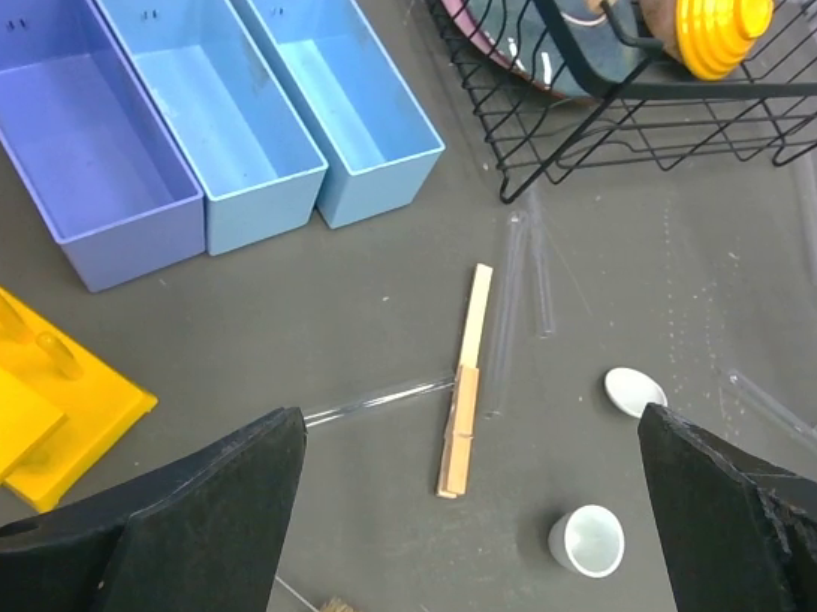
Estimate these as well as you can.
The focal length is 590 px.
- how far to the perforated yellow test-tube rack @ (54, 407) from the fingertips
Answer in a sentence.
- Right now, the perforated yellow test-tube rack @ (54, 407) is 197 mm from the gripper tips.
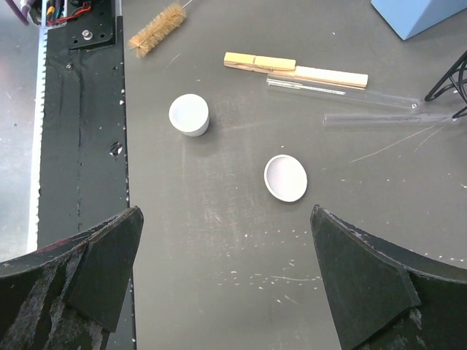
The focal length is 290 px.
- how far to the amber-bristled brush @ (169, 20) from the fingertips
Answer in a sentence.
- Right now, the amber-bristled brush @ (169, 20) is 342 mm from the gripper tips.
